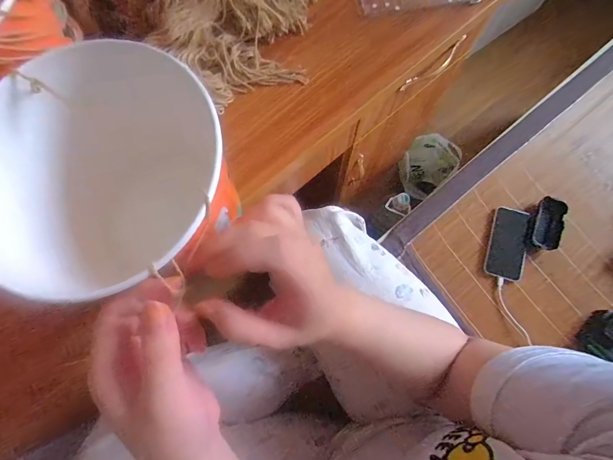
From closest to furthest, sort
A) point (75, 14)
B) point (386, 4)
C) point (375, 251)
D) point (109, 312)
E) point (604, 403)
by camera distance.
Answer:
point (109, 312) → point (604, 403) → point (75, 14) → point (386, 4) → point (375, 251)

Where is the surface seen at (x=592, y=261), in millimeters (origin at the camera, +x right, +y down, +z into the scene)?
(572, 64, 637)

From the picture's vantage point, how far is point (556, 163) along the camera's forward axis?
0.755m

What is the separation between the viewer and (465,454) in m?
0.262

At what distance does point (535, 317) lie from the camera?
61.9 cm

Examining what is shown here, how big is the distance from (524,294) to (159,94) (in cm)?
69.5

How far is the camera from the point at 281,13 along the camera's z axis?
349 mm

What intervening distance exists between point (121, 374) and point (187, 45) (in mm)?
295

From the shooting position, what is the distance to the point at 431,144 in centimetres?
94.7

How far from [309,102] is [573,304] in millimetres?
637

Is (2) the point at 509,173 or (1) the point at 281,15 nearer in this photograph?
(1) the point at 281,15

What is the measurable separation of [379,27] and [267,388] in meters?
0.503

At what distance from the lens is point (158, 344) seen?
175 mm

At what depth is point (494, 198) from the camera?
2.335 ft

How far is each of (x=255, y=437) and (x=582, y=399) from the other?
38.2 centimetres

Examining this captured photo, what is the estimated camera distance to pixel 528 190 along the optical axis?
0.666 meters

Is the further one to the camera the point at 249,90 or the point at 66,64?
the point at 249,90

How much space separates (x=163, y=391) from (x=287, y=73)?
0.327m

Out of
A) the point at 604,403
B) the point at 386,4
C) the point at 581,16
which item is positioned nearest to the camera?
the point at 604,403

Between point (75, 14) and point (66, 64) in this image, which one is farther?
point (75, 14)

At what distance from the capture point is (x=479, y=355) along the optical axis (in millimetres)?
332

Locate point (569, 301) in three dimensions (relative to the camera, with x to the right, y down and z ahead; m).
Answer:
(0.506, 0.138, 0.611)

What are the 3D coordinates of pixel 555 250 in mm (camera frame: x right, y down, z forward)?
(480, 39, 613)
